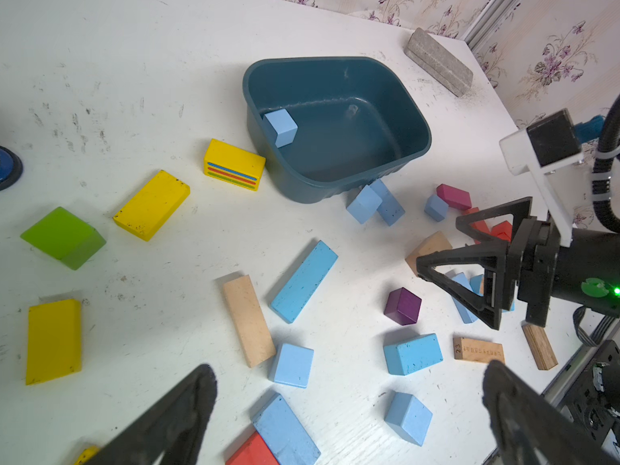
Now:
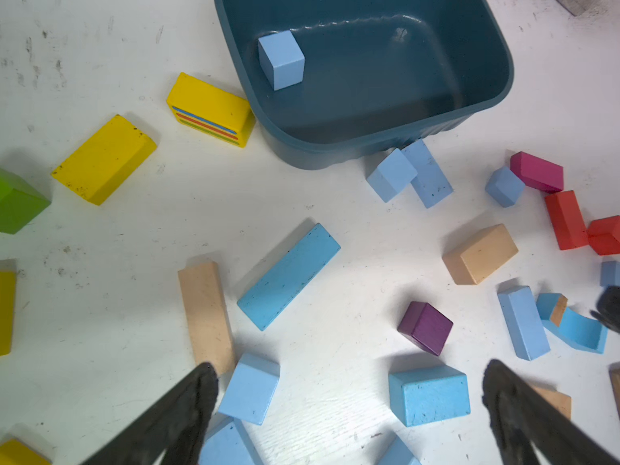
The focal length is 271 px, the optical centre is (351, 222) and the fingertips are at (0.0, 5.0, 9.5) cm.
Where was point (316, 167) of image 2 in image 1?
[313, 201]
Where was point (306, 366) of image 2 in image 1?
[324, 349]
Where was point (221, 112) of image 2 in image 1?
[245, 165]
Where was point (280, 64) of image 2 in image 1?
[283, 130]
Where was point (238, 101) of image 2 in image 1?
[255, 156]
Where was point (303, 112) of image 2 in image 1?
[301, 162]
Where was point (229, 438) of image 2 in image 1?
[280, 408]
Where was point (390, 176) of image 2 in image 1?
[365, 203]
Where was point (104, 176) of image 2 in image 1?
[157, 216]
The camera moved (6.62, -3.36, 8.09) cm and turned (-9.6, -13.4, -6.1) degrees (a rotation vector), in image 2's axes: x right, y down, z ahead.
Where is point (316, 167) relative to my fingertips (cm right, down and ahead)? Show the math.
Same point in image 1: (313, 201)
Lens distortion: small
With the camera's turn undone = (313, 201) rotated by (9.6, 13.4, 6.1) degrees = (382, 154)
Parallax in x = 382 − 316 = 66 px
Pixels from centre = 382 − 351 = 31 px
Depth = (focal length × move right − pixels from centre × move ahead) / parallax = (271 × 6.62 − 31 × 8.09) / 66 = (1794.02 − 250.79) / 66 = 1543.23 / 66 = 23.4 cm
Right of the camera ≈ -3.0 cm
Down from the camera ≈ -4.4 cm
Offset = (right, down, depth) − fingertips = (-3.0, -4.4, 23.4) − (0.0, 5.0, 9.5) = (-3.0, -9.4, 13.9) cm
Would closing now pinch that exact spot? no
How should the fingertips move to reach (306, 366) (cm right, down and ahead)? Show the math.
Same point in image 1: (324, 349)
Lens distortion: small
With the camera's turn undone = (324, 349) rotated by (9.6, 13.4, 6.1) degrees = (377, 297)
Parallax in x = 377 − 306 = 71 px
Pixels from centre = 377 − 351 = 26 px
Depth = (focal length × move right − pixels from centre × move ahead) / parallax = (271 × 6.62 − 26 × 8.09) / 71 = (1794.02 − 210.34) / 71 = 1583.68 / 71 = 22.3 cm
Right of the camera ≈ -3.7 cm
Down from the camera ≈ 11.1 cm
Offset = (right, down, depth) − fingertips = (-3.7, 11.1, 22.3) − (0.0, 5.0, 9.5) = (-3.7, 6.1, 12.8) cm
Would closing now pinch that exact spot? no
